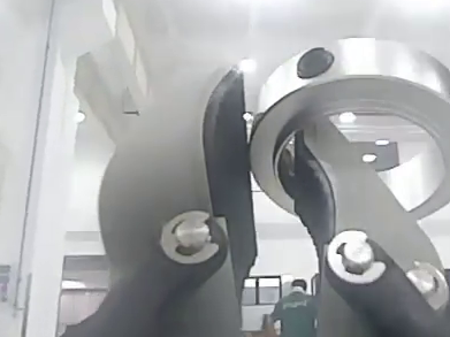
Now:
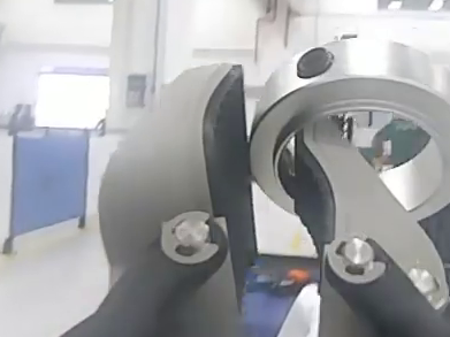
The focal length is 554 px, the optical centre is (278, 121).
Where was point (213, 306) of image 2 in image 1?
on the gripper
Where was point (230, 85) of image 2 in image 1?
on the gripper
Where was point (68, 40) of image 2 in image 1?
out of view
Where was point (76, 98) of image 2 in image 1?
out of view
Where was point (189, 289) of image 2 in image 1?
on the gripper
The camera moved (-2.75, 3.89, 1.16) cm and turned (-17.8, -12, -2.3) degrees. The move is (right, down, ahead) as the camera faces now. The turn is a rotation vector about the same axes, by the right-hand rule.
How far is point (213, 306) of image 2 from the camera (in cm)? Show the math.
Match in image 1: it moves with the camera, so can't triangulate
Depth: about 9.2 cm
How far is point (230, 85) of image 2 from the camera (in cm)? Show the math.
Match in image 1: it moves with the camera, so can't triangulate
Depth: about 13.3 cm
